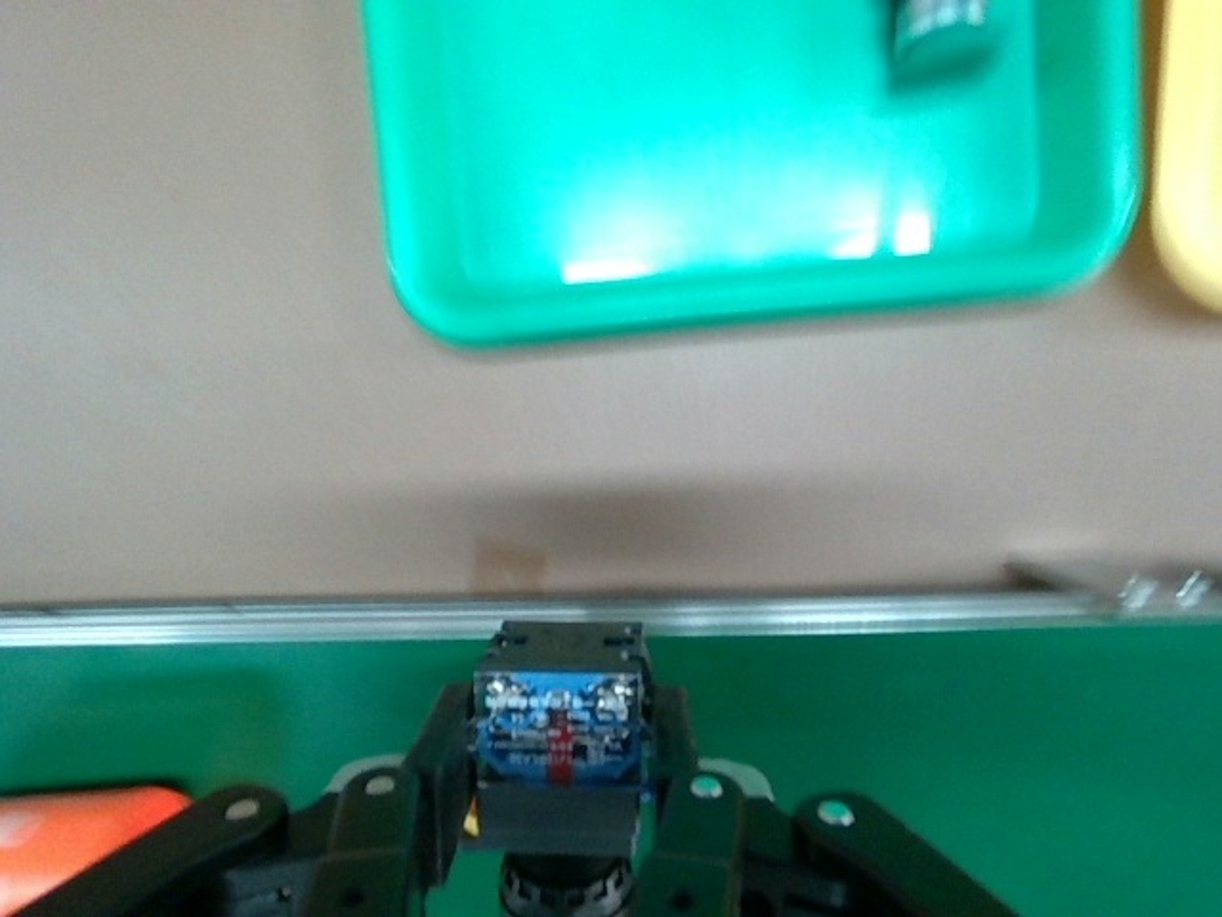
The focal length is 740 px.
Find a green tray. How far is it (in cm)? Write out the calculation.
Location: (608, 167)
Endpoints: (380, 172), (1137, 172)
Apparent span = 1137 - 380 = 757 px
Physical span ≈ 25.2 cm
Distance from the camera = focal length * physical span / apparent span = 740 * 25.2 / 757 = 24.6 cm
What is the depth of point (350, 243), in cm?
28.7
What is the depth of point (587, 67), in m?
0.270
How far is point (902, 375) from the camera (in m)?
0.272
